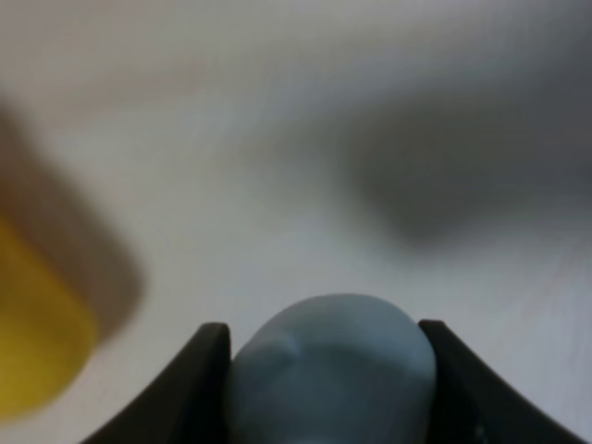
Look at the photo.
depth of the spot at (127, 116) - 0.17m
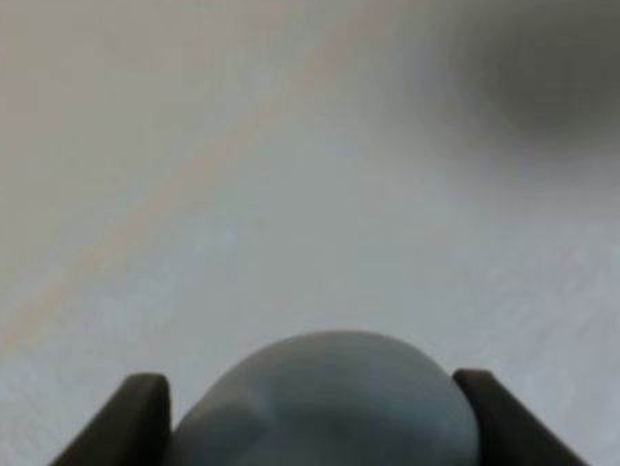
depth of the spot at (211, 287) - 0.23m
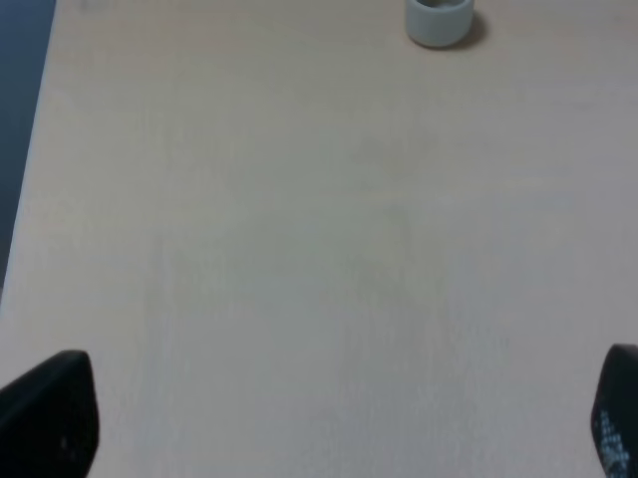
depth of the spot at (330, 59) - 0.54m
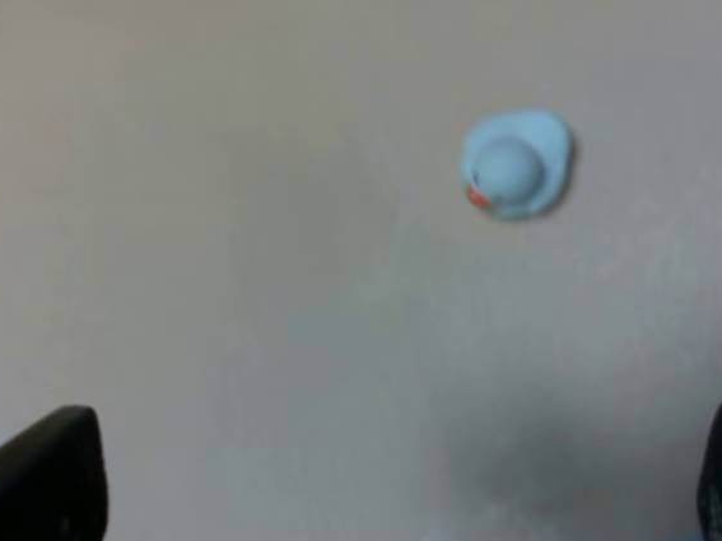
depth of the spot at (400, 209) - 0.33m
